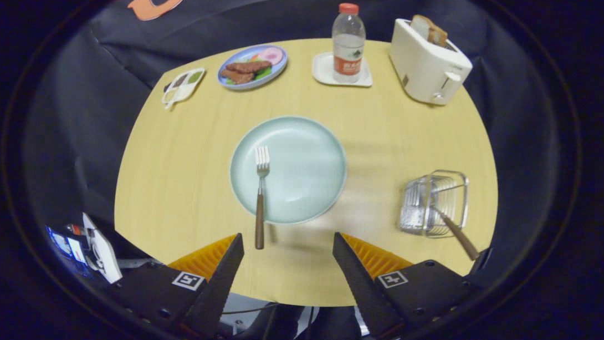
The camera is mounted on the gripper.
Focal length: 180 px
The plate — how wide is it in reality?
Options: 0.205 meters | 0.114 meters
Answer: 0.205 meters
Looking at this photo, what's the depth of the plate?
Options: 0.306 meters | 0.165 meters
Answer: 0.306 meters
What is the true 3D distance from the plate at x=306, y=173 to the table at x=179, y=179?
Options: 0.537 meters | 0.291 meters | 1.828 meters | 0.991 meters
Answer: 0.291 meters
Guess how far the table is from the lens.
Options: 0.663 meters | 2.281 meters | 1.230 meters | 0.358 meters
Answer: 0.358 meters
